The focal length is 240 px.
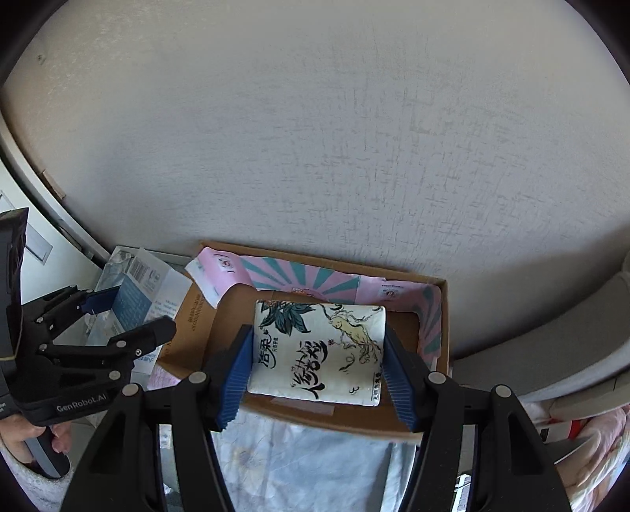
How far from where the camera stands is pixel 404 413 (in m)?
0.07

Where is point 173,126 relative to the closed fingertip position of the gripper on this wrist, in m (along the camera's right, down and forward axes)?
(-0.118, -0.152, 0.023)

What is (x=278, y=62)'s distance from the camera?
0.12m

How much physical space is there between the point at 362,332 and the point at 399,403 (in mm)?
35

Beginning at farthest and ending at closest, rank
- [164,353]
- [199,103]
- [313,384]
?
[164,353] > [199,103] > [313,384]

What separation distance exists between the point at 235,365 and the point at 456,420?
78 mm

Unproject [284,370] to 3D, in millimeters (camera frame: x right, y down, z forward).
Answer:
(-13, 46, 98)

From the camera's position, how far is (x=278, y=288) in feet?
1.06

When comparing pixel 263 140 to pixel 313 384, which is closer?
pixel 313 384

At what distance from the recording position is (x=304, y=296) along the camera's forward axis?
0.32m

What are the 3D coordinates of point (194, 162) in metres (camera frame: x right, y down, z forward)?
(-0.111, -0.095, 0.192)

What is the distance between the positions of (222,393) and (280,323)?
0.04 m

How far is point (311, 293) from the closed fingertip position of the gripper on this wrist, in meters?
0.18

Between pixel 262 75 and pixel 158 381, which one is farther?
pixel 158 381

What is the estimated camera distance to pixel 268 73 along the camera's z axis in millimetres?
125

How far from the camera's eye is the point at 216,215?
258mm

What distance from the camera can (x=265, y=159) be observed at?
0.635 feet

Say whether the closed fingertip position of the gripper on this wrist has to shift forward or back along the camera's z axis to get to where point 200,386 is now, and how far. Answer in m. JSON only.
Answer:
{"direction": "back", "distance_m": 0.061}

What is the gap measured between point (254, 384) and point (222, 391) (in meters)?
0.03

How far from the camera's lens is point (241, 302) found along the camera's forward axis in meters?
0.33

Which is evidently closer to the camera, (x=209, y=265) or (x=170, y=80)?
(x=170, y=80)

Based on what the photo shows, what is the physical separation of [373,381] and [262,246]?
22.7cm

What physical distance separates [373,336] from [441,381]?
0.04 m

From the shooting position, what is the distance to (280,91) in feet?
0.46

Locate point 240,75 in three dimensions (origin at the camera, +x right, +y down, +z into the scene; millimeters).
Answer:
(-50, -130, 123)

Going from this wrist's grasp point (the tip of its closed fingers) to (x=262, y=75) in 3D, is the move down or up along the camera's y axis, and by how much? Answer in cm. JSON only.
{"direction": "up", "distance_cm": 16.6}

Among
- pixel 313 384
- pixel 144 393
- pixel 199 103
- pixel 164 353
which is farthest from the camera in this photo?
pixel 164 353
